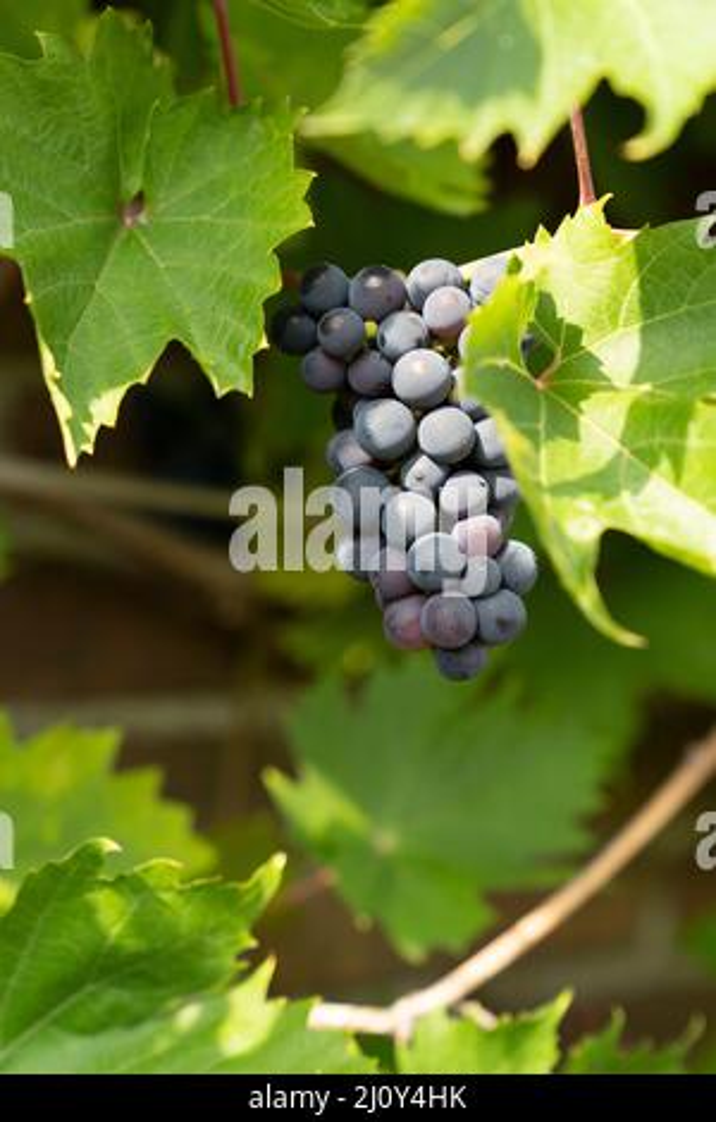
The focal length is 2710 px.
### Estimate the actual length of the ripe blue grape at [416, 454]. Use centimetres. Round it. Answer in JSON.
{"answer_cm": 11}

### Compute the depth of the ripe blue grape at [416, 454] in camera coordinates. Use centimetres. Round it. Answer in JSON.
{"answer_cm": 72}

